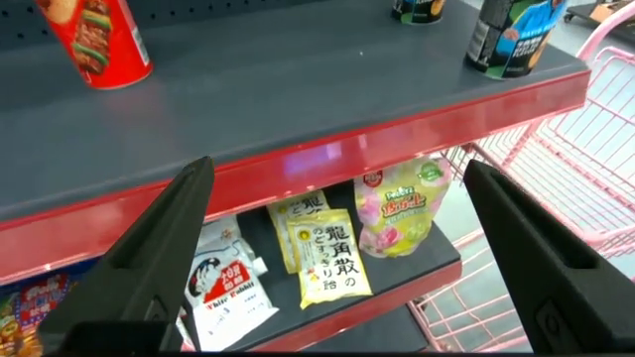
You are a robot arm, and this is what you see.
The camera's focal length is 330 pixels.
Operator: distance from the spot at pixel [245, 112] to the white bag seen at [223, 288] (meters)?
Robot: 0.379 meters
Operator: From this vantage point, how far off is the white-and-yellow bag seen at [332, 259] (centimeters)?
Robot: 61.6 centimeters
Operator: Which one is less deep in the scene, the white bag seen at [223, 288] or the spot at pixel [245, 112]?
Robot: the spot at pixel [245, 112]
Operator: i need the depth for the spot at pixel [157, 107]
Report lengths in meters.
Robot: 0.296 meters
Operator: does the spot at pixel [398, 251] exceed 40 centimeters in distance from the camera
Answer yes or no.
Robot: yes
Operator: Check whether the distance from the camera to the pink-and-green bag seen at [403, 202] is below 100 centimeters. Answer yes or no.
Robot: yes
